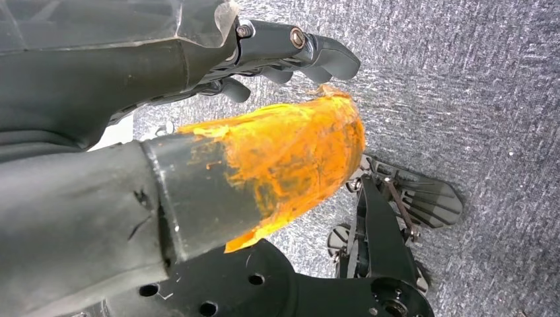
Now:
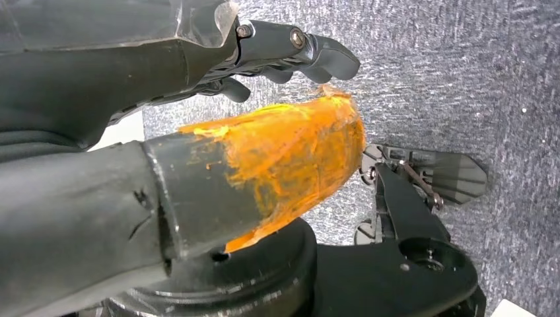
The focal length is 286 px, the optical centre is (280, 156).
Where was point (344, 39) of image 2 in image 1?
[355, 43]
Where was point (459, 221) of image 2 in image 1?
[428, 242]
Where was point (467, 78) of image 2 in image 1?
[466, 111]
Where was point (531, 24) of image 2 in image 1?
[538, 73]
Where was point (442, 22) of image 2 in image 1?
[455, 50]
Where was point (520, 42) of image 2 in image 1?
[523, 88]
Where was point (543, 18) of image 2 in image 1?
[549, 70]
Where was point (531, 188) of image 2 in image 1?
[499, 226]
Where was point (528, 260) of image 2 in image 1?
[481, 288]
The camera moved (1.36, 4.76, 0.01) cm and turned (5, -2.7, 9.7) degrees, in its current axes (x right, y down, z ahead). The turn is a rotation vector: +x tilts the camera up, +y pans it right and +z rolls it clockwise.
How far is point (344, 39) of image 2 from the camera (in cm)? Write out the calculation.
In image 1: (355, 43)
Lens distortion: small
Without the rotation = (355, 43) rotated by (-5, 2.7, -9.7) degrees = (349, 58)
Shift in y = 58 − 39 = 19 px
Pixels from centre = 58 − 156 = -98 px
Depth = (focal length × move down − pixels from centre × move ahead) / shift = (286 × 4.76 − (-98) × 0.01) / 19 = (1361.36 − (-0.98)) / 19 = 1362.34 / 19 = 71.7 cm
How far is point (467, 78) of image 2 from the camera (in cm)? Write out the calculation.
In image 1: (466, 111)
Lens distortion: small
Without the rotation = (466, 111) rotated by (-5, 2.7, -9.7) degrees = (474, 103)
Shift in y = 103 − 78 = 25 px
Pixels from centre = 103 − 156 = -53 px
Depth = (focal length × move down − pixels from centre × move ahead) / shift = (286 × 4.76 − (-53) × 0.01) / 25 = (1361.36 − (-0.53)) / 25 = 1361.89 / 25 = 54.5 cm
